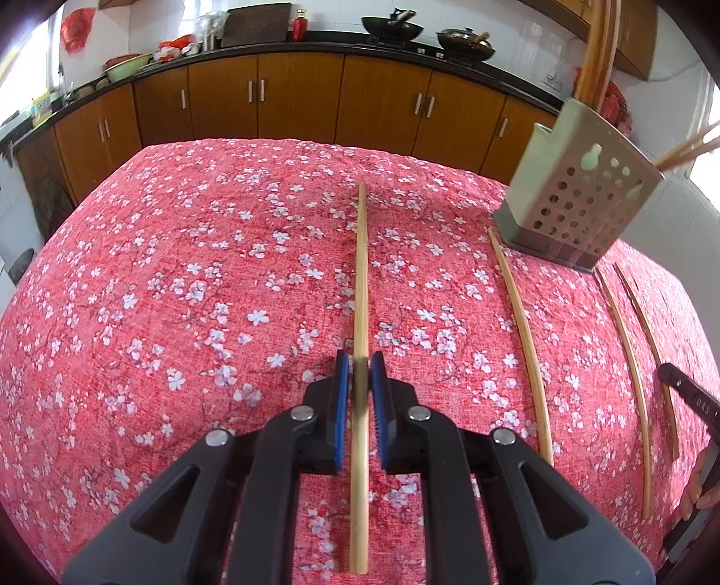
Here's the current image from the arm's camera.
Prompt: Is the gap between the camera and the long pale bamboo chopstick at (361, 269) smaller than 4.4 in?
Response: no

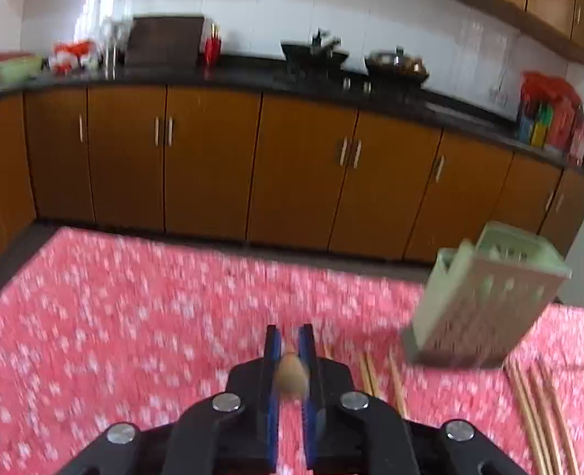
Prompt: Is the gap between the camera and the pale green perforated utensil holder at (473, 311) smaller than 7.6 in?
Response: no

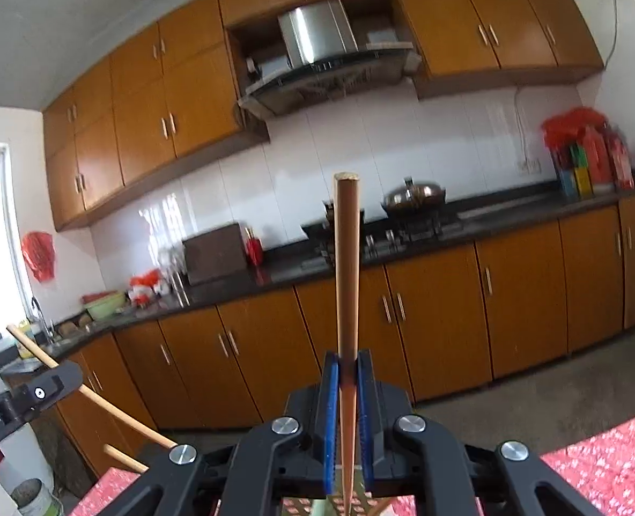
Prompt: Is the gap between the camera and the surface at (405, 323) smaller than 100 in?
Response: yes

